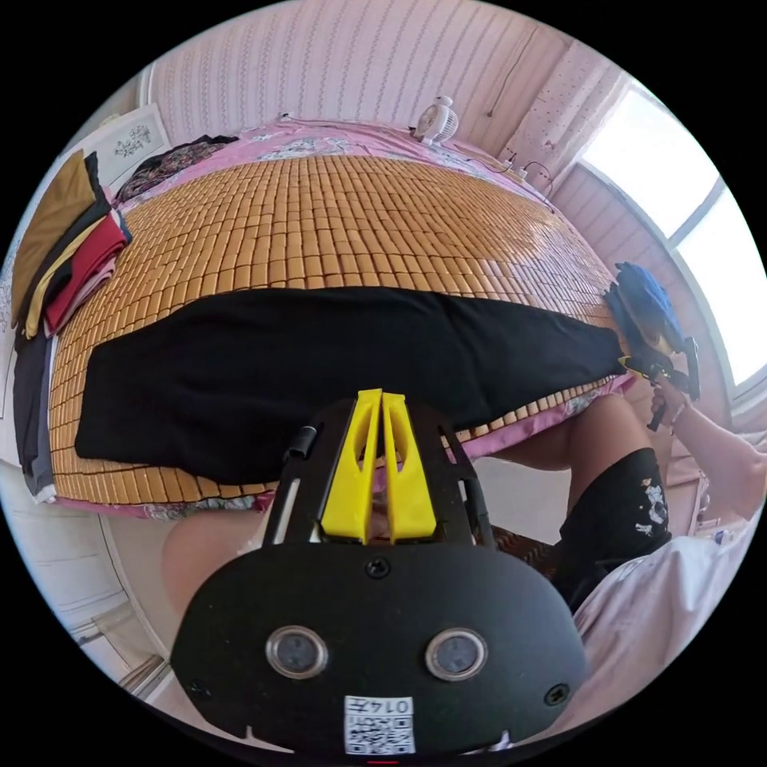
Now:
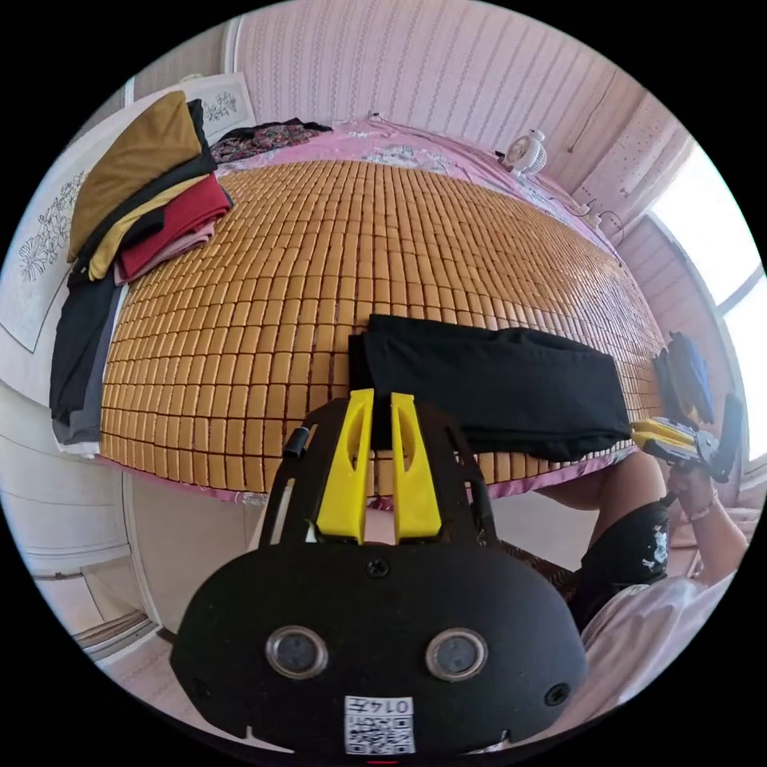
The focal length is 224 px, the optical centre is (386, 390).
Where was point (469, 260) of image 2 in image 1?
[349, 224]
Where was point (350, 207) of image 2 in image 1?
[229, 207]
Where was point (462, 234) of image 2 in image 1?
[347, 203]
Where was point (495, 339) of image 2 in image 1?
[370, 294]
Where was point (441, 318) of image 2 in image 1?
[305, 288]
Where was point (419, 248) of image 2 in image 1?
[292, 226]
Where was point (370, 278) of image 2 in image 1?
[233, 269]
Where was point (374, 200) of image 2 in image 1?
[254, 196]
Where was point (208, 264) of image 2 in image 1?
[109, 297]
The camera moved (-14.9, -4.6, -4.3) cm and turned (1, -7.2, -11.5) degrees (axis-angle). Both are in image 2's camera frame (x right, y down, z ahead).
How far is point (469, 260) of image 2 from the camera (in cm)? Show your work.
Same point in image 1: (349, 224)
Lens distortion: too large to triangulate
Depth by eye ≈ 44.9 cm
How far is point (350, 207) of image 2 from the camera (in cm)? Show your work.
Same point in image 1: (229, 207)
Lens distortion: too large to triangulate
Depth by eye ≈ 44.7 cm
